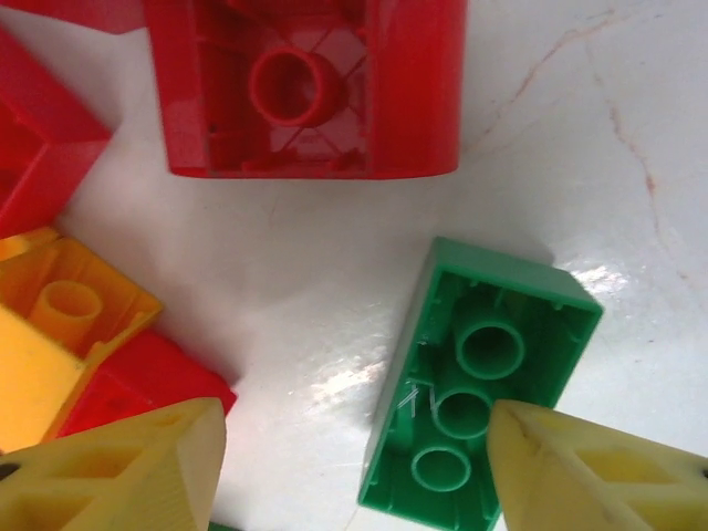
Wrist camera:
Sweeping your gaze from the left side of the picture, which of the yellow brick at <50, 332> or the green brick at <476, 382> would you notice later?
The green brick.
Looking from the camera, where would a wedge on the red brick at <304, 83> stop it from drifting sideways into the green brick at <476, 382>, right or left?
Right.
If I put my fingers on the left side of the red brick at <304, 83>, from the camera's view, are they between the red brick at <304, 83> and the yellow brick at <50, 332>?
Yes.
